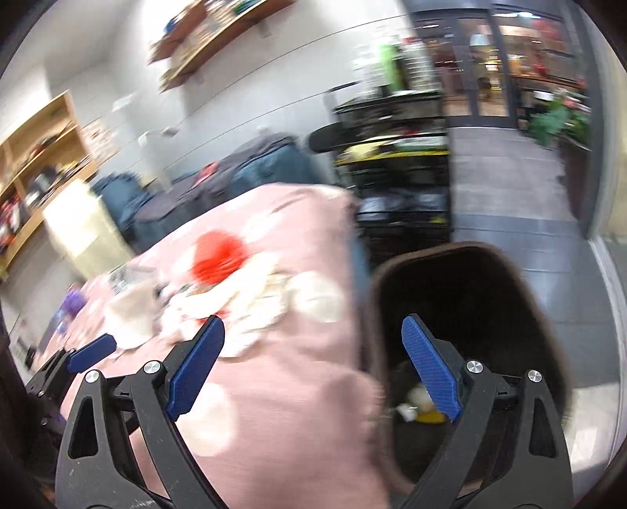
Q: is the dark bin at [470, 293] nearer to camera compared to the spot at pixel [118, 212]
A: Yes.
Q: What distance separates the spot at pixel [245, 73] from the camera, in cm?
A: 114.4 centimeters.
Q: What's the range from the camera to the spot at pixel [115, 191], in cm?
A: 184.3 centimeters.
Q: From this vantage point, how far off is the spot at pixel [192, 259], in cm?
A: 33.6 centimeters.
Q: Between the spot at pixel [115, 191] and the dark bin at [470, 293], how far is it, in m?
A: 2.901 meters.
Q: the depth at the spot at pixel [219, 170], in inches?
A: 38.2 inches.
